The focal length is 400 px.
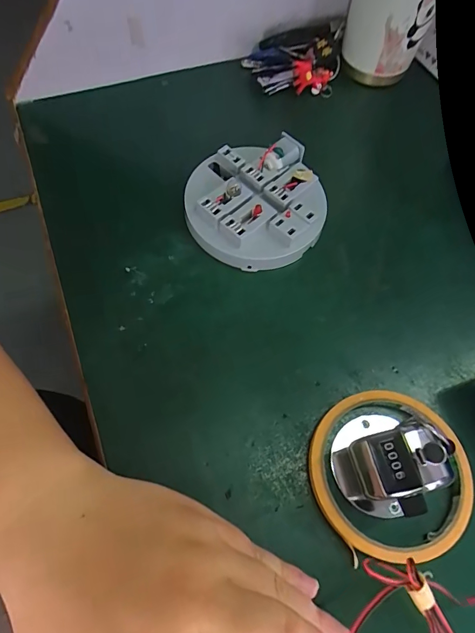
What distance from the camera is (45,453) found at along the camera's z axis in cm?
19.5

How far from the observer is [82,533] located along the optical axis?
6.80 inches

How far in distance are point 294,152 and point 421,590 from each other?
0.277 m

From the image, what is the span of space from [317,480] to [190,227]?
186 millimetres

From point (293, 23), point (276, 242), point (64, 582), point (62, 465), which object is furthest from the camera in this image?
point (293, 23)

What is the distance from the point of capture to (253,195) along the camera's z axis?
0.286 m

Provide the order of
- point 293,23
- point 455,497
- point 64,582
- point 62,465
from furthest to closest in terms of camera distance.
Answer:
point 293,23 > point 455,497 > point 62,465 > point 64,582

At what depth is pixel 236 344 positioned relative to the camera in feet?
0.878

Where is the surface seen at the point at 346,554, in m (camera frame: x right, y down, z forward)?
(0.057, 0.125, 0.208)

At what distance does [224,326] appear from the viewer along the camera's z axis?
0.269 m

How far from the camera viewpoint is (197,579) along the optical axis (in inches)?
6.41

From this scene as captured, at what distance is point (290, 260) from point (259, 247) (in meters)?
0.025

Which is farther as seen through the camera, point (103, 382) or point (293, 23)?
point (293, 23)

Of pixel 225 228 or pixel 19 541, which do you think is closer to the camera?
pixel 19 541

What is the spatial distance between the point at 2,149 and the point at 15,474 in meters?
0.256

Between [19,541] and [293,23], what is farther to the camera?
[293,23]

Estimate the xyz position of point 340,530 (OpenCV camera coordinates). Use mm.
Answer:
(56, 115, 213)

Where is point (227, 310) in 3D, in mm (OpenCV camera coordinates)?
(-7, -4, 271)

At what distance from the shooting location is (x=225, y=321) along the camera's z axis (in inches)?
10.60

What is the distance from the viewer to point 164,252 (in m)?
0.283

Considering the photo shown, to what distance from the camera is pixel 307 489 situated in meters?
0.225

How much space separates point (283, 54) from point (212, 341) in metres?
0.287

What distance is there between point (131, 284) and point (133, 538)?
15.7cm
